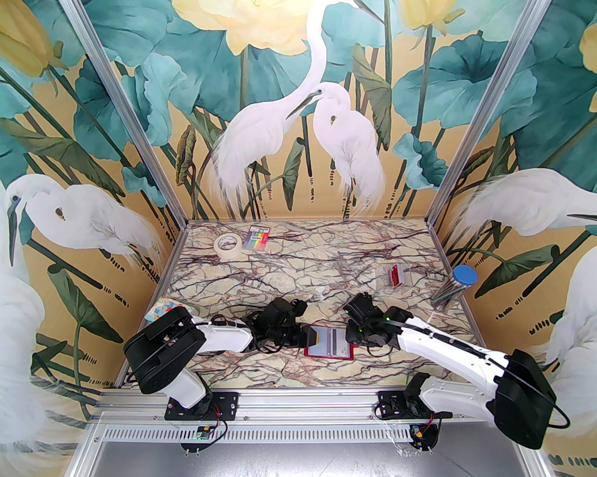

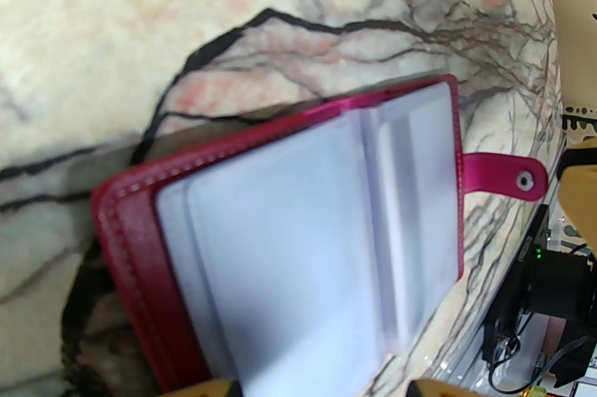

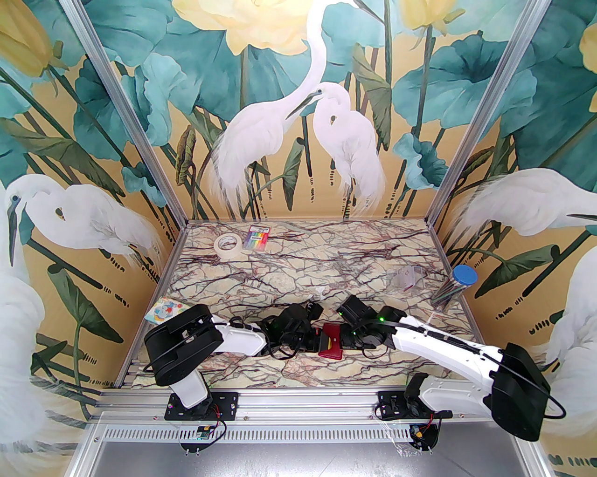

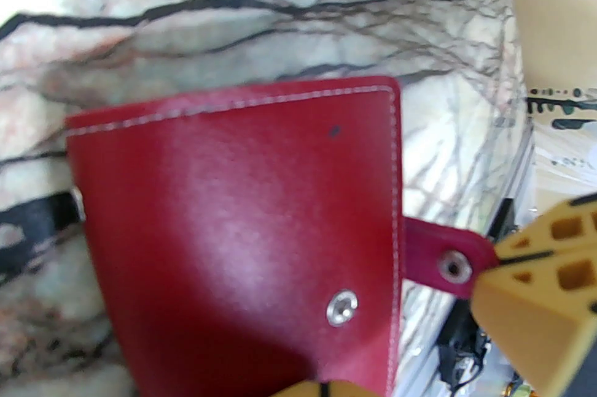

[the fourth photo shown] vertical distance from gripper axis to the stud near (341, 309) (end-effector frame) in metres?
0.016 m up
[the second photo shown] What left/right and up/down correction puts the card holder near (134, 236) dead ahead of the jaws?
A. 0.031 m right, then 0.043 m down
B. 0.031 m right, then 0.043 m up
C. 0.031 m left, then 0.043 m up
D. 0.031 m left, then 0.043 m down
C
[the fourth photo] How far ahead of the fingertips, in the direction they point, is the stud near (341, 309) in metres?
0.010 m
